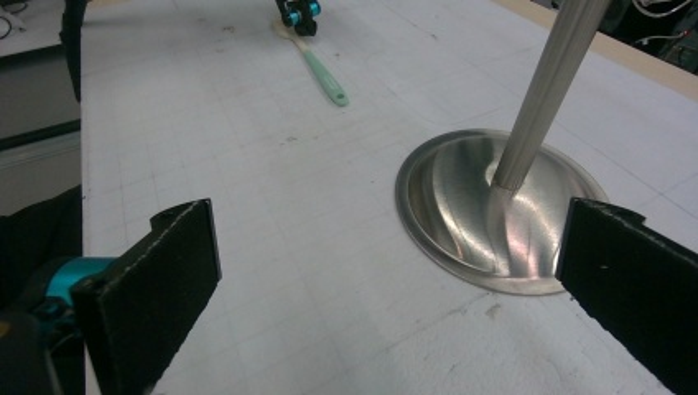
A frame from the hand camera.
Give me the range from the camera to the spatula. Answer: 36.0 centimeters
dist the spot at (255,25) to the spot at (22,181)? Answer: 119.7 centimeters
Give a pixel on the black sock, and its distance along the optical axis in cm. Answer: I can't answer that: there isn't a black sock in the photo.
